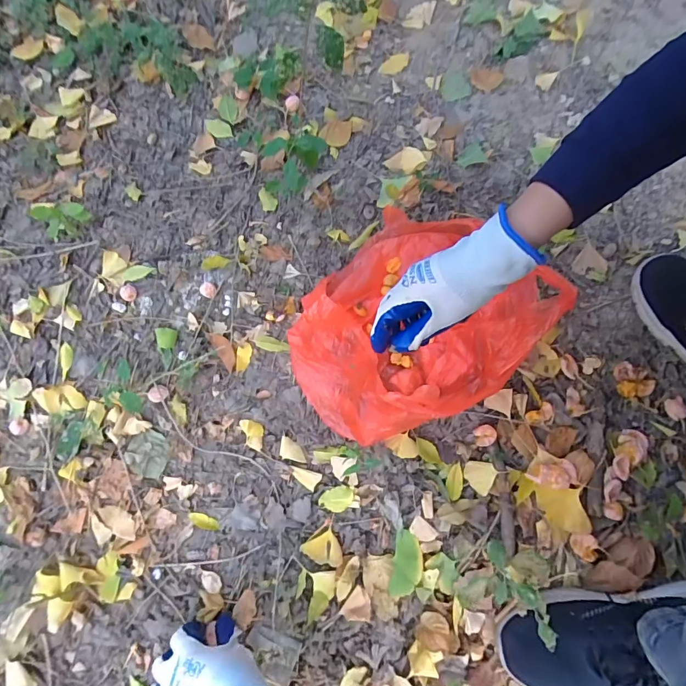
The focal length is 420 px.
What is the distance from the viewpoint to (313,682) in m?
0.47

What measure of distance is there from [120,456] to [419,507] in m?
0.39

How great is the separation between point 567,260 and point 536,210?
0.908ft

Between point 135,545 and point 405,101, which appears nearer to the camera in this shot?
point 135,545

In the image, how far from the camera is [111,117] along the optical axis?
2.304ft

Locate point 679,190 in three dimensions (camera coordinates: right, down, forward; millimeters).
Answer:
(482, -218, 601)

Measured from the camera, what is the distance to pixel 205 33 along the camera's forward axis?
74.8cm

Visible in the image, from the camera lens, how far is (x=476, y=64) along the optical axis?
0.68 m

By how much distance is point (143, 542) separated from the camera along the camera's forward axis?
0.51 m

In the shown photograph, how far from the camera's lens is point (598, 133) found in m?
0.35

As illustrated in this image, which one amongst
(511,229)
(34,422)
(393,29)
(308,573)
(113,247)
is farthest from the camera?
(393,29)

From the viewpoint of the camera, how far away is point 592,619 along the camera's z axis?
0.43 m

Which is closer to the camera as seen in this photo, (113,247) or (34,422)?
(34,422)

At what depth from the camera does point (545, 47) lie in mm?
661

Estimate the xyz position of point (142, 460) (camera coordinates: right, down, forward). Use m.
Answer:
(-0.255, 0.150, 0.535)

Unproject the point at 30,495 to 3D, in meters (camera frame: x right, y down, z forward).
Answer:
(-0.396, 0.193, 0.531)

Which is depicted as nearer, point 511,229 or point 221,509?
point 511,229

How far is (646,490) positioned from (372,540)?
1.125 feet

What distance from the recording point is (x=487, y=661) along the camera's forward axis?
468mm

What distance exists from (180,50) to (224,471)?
71.3 centimetres

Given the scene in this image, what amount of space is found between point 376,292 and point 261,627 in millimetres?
427

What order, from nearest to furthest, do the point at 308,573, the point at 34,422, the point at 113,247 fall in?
the point at 308,573 < the point at 34,422 < the point at 113,247

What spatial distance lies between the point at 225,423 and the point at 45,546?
0.842ft
